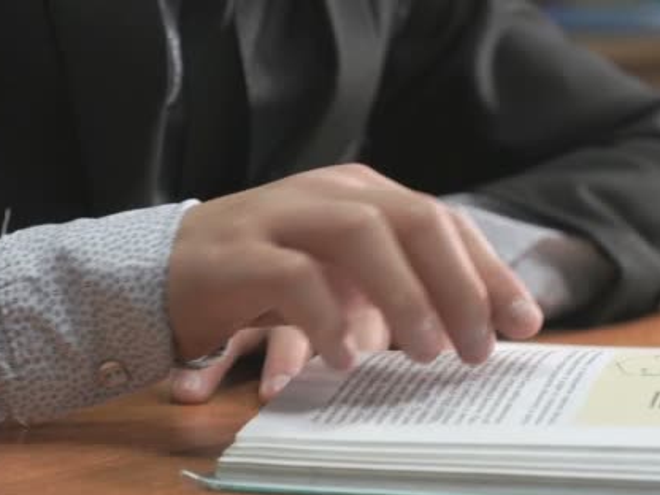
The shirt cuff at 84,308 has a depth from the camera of 76.0 centimetres.
